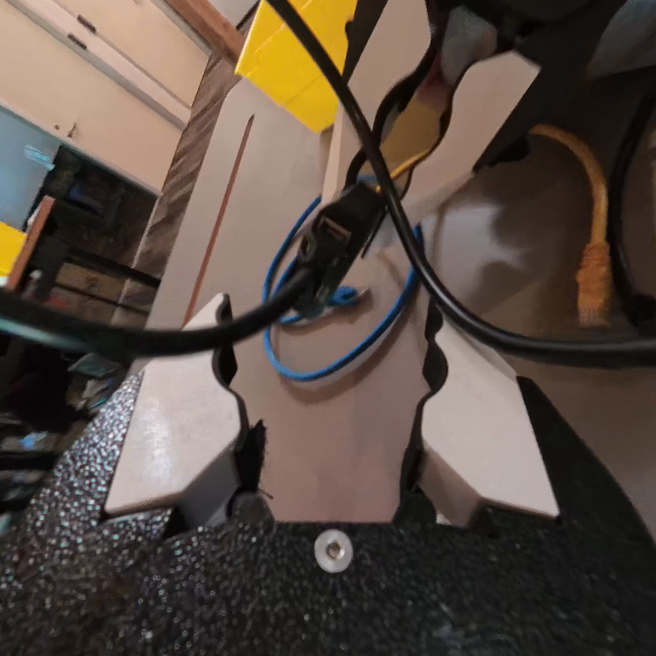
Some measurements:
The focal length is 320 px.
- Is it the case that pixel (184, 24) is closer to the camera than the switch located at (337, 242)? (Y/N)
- N
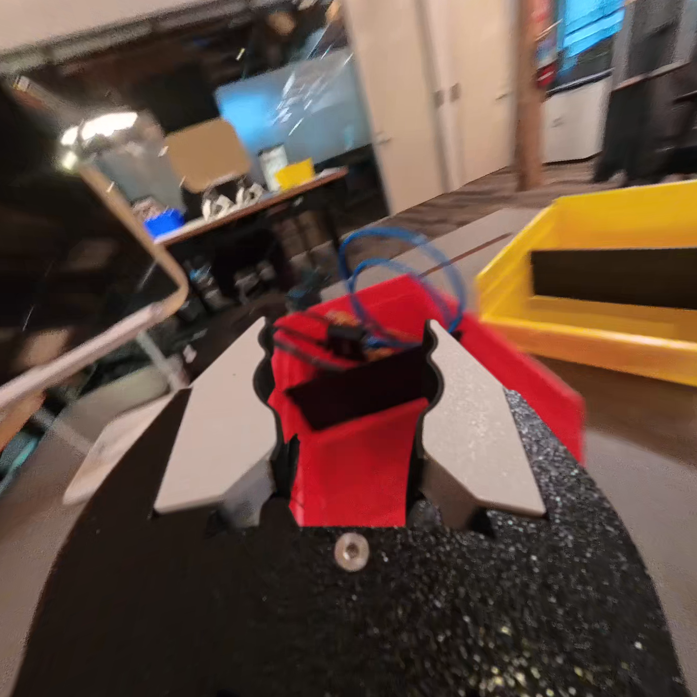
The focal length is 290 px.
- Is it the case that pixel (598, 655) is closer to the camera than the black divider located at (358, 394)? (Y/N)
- Y
